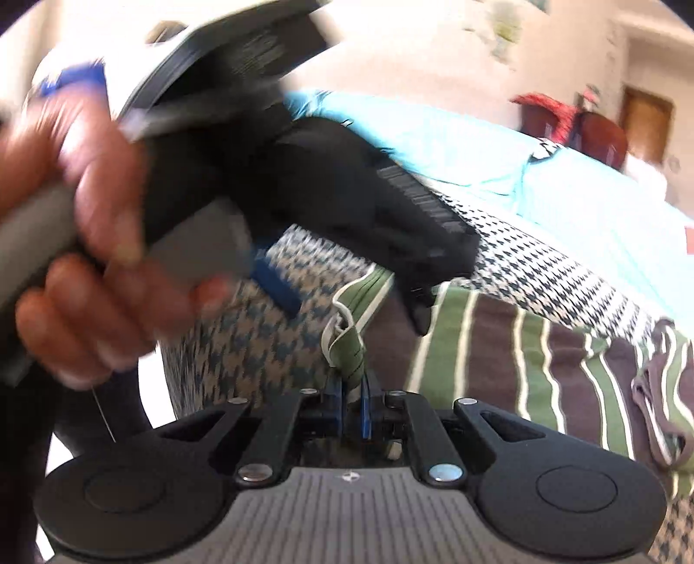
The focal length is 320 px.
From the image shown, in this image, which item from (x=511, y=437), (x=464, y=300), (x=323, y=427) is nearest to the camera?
(x=511, y=437)

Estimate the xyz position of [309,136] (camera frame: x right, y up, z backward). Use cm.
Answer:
(-1.2, 5.1, -9.1)

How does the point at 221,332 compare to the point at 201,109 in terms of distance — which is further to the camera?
the point at 221,332

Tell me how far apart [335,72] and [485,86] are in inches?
35.89

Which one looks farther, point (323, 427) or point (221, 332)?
point (221, 332)

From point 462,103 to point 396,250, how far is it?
6.059ft

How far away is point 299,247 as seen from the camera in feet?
1.048

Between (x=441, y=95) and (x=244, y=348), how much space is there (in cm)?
174.9

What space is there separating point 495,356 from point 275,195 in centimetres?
18.5

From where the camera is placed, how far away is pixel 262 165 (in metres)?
0.096

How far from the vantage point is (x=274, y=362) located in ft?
0.632

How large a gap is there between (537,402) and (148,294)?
215mm

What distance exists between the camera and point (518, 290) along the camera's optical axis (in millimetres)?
316

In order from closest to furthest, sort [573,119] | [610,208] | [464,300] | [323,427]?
1. [323,427]
2. [464,300]
3. [610,208]
4. [573,119]

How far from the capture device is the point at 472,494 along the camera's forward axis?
0.158ft

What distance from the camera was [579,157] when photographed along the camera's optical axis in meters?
0.414

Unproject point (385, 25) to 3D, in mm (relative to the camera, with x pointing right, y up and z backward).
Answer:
(172, 1315, -1114)

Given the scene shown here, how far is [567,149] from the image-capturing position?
0.433m

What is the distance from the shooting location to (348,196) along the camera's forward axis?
0.319 ft

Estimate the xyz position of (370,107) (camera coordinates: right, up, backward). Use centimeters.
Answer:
(5.5, 50.3, -73.3)

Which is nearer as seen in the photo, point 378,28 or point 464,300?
point 464,300

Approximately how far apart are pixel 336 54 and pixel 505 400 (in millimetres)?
1536

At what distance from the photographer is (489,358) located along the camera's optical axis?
0.211 metres
